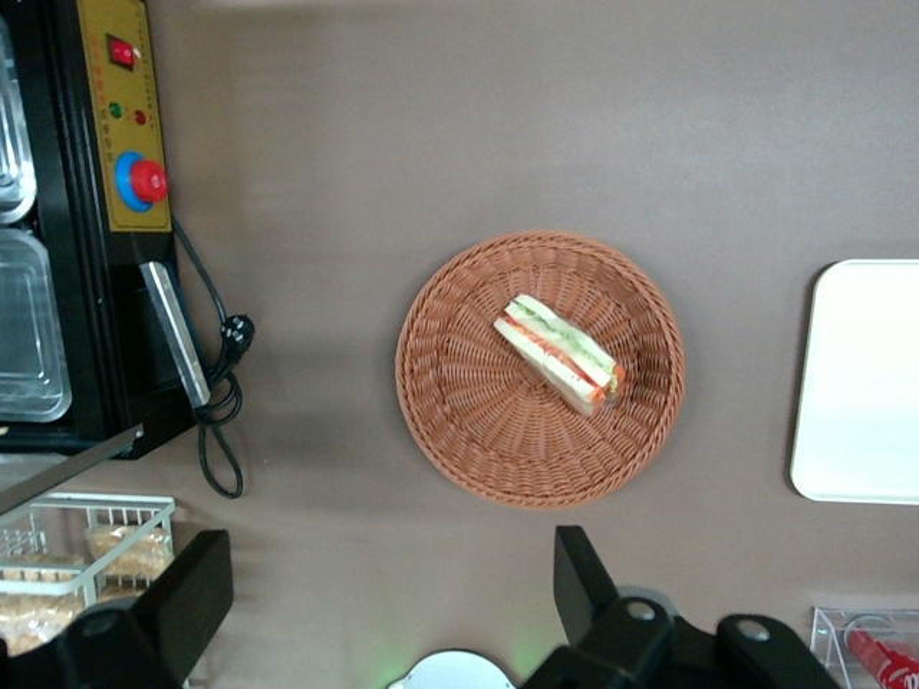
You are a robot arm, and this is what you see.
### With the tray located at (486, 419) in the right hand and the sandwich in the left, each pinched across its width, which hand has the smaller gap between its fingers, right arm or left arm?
left arm

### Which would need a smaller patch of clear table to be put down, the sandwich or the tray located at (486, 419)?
the sandwich

